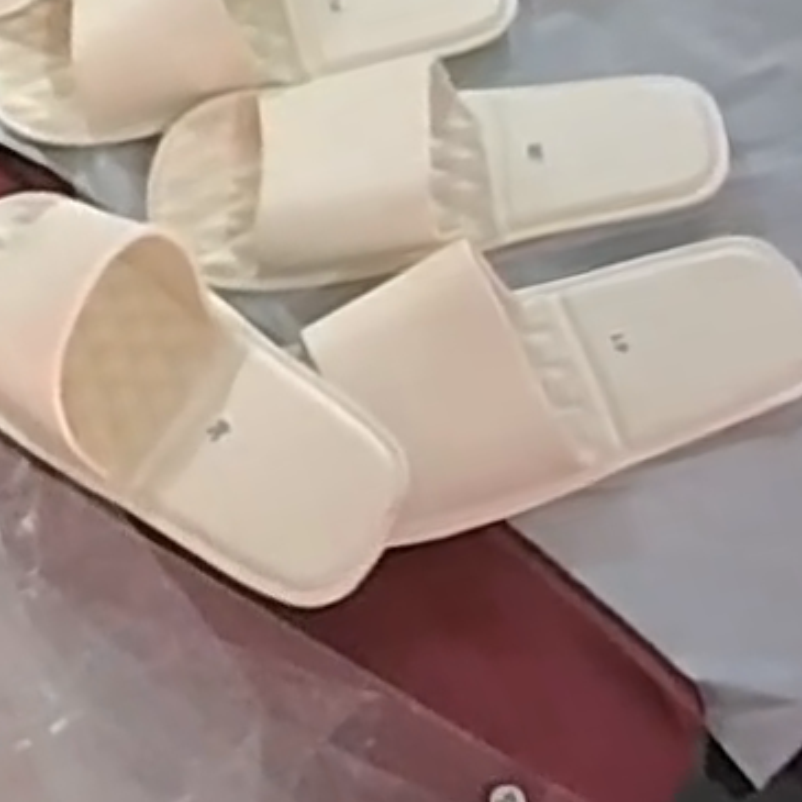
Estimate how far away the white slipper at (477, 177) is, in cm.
70.5
